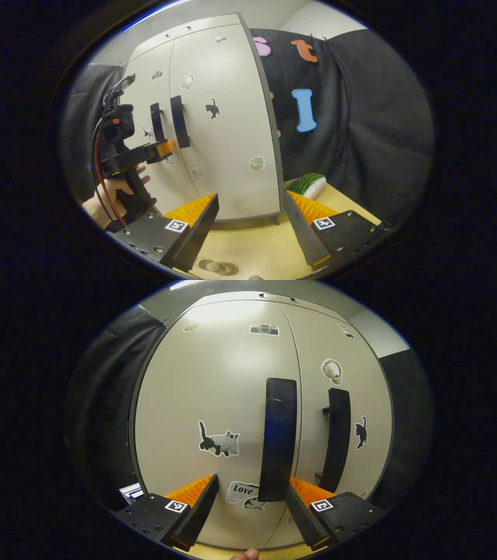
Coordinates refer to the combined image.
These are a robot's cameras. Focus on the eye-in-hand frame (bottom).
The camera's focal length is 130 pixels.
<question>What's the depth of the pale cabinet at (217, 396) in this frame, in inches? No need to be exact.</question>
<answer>7 inches.</answer>
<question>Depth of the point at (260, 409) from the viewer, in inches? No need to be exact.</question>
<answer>7 inches.</answer>
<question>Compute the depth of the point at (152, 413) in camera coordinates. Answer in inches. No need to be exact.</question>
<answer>7 inches.</answer>
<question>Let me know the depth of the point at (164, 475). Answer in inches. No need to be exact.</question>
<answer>6 inches.</answer>
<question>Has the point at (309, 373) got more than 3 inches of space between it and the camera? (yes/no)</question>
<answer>Yes.</answer>
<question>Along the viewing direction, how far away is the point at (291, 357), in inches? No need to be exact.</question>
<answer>7 inches.</answer>
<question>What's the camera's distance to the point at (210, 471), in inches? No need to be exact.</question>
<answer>6 inches.</answer>
